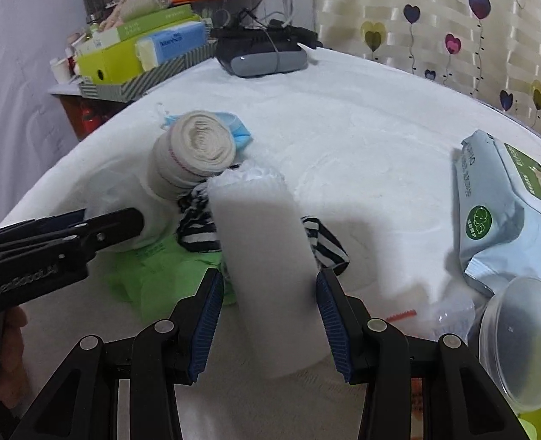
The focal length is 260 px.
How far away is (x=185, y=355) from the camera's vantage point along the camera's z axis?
0.226 ft

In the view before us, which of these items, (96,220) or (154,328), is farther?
(96,220)

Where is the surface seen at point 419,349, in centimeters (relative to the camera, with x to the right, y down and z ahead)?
(4.9, 4.3, 6.8)

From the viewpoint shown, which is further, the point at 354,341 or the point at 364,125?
the point at 364,125

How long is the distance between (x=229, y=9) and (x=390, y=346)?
789 mm

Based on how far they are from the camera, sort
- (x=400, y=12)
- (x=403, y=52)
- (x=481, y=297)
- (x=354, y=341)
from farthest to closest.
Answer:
1. (x=403, y=52)
2. (x=400, y=12)
3. (x=481, y=297)
4. (x=354, y=341)

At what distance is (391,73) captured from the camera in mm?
363

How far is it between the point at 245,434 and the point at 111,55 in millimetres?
556

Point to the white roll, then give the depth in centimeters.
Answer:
(265, 261), 10.8 centimeters

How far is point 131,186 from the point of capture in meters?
0.159

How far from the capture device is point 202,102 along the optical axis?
1.003 feet

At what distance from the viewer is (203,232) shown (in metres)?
0.142

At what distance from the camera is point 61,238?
9.2 cm

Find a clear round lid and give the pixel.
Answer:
(522,342)

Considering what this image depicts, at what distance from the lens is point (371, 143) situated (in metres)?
0.237

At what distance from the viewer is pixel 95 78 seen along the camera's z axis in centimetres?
38.5

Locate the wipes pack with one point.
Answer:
[507,201]

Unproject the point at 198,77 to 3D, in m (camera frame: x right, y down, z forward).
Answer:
(-0.117, -0.229, 0.367)

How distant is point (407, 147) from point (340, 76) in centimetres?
18.9
